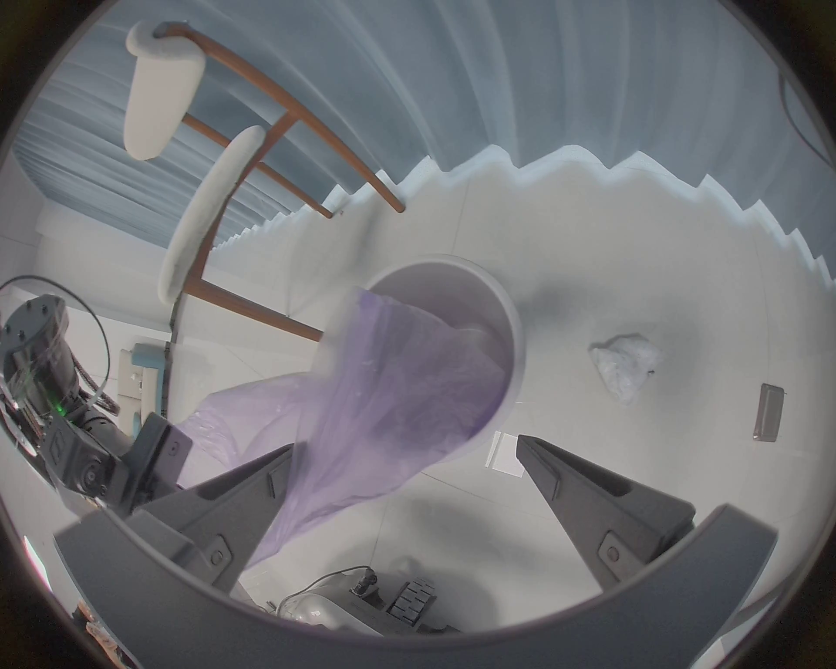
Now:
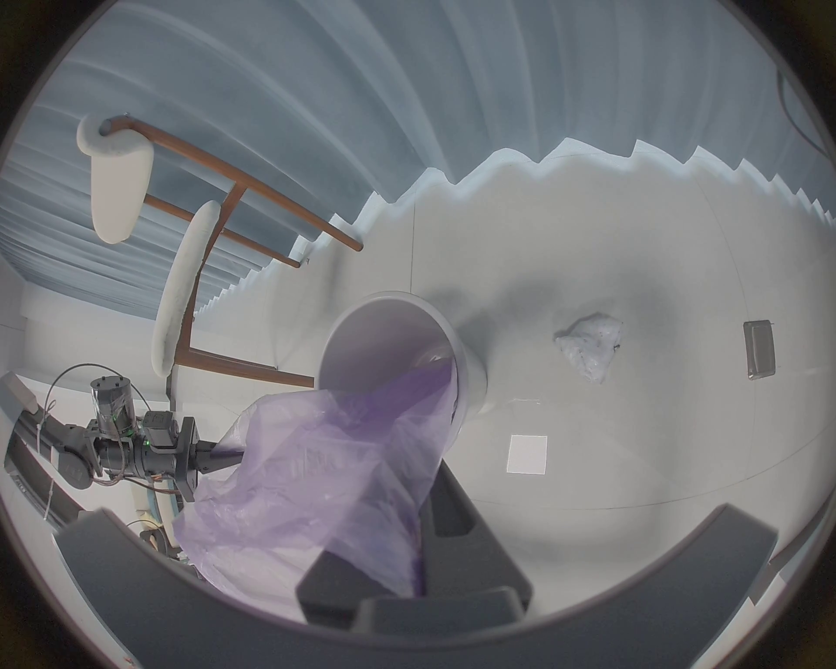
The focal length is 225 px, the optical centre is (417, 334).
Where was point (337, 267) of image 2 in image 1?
[372, 225]
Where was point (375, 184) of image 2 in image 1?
[434, 148]
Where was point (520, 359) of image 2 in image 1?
[550, 361]
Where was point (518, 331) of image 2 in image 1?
[555, 333]
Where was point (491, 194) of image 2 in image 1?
[553, 187]
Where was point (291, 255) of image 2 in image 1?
[325, 204]
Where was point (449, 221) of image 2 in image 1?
[504, 203]
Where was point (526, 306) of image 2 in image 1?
[568, 309]
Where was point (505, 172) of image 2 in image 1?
[571, 169]
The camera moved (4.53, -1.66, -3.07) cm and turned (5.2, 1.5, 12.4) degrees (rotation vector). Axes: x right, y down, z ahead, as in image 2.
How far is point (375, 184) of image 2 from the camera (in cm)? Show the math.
Same point in image 1: (434, 148)
Lens distortion: too large to triangulate
Depth ~ 52.1 cm
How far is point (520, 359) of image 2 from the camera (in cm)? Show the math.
Same point in image 1: (550, 361)
Lens distortion: too large to triangulate
Depth ~ 40.7 cm
